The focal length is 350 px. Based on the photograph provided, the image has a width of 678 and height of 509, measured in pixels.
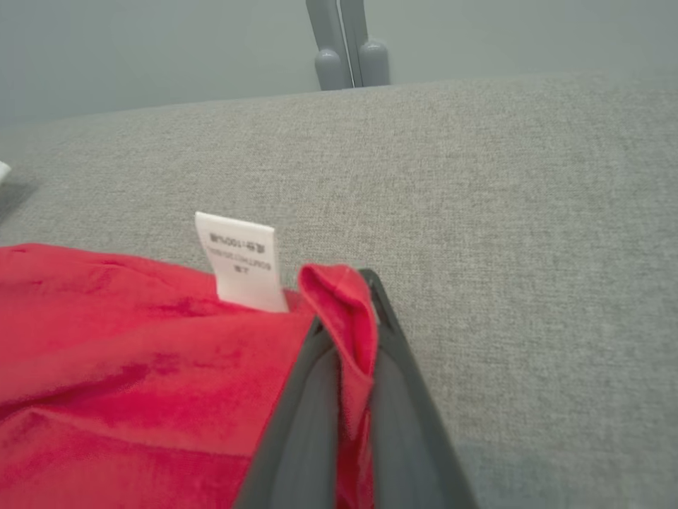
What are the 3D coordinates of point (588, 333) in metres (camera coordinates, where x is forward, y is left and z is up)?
(0.116, -0.084, -0.027)

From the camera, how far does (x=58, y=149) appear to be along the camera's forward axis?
0.248 m

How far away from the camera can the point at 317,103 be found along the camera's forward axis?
0.228m

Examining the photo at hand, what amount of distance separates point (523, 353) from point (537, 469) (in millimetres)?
34

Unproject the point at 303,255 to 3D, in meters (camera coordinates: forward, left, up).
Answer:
(0.152, 0.015, -0.001)

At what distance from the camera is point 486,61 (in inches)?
19.00

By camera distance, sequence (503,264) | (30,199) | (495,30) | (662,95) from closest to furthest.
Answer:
1. (503,264)
2. (662,95)
3. (30,199)
4. (495,30)

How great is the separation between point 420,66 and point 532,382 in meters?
0.511

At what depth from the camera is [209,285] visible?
12.7 centimetres

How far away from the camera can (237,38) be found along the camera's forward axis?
0.502 meters

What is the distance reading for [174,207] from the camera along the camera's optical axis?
7.23 inches

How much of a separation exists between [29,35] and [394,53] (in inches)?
22.88

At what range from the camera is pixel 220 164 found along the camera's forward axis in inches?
7.90

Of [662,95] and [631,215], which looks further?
[662,95]

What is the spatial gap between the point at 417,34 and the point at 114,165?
431 millimetres

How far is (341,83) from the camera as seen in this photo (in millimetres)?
533

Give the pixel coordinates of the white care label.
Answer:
(244, 262)

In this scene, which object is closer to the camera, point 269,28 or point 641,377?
point 641,377
